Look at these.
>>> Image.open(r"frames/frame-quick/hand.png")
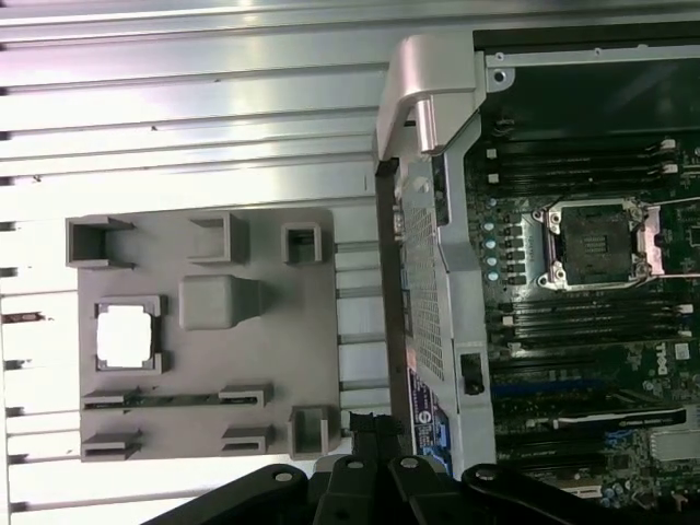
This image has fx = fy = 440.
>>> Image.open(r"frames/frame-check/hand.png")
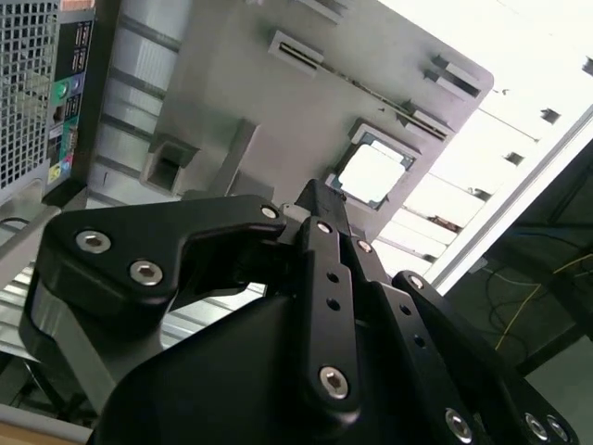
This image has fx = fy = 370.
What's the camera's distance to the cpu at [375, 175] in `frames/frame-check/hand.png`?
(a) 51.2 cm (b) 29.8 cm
(b)
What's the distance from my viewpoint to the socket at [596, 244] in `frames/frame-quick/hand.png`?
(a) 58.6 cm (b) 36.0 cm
(b)
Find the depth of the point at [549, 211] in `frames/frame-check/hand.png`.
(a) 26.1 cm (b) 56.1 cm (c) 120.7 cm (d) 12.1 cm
(c)
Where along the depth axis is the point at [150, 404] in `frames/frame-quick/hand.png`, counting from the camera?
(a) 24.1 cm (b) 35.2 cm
(b)
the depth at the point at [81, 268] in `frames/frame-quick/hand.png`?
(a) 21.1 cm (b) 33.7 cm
(b)
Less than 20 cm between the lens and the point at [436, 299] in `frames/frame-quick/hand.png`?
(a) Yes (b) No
(b)
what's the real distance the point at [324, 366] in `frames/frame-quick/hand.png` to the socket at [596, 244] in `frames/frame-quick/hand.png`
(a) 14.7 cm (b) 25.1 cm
(b)
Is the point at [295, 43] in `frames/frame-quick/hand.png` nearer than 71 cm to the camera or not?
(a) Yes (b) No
(a)
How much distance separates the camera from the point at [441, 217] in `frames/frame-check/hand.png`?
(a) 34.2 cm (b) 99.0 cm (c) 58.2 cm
(a)
